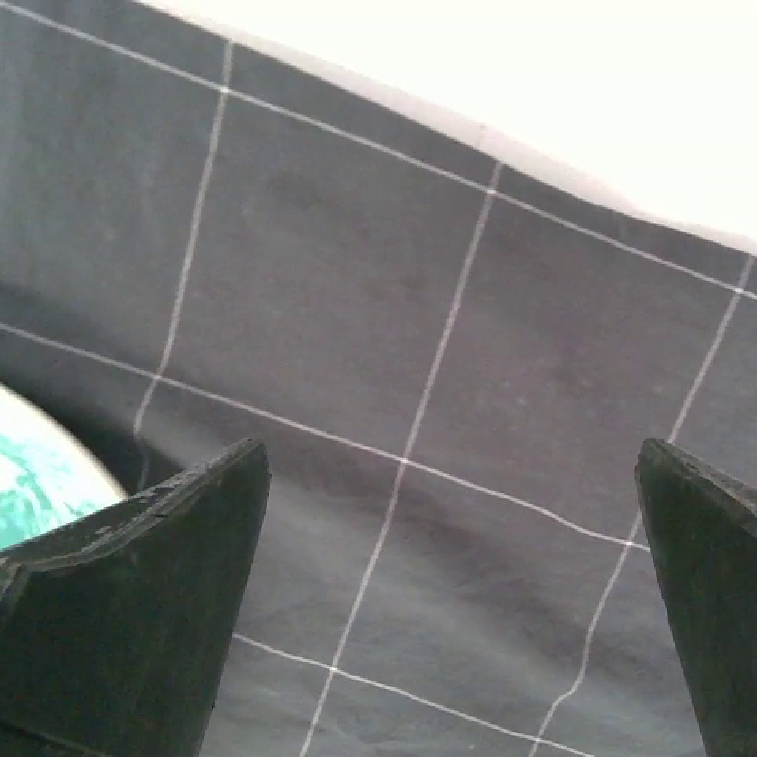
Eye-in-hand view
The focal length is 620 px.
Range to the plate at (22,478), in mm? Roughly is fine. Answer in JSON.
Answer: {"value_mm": 205}
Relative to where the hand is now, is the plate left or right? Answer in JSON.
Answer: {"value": "left"}
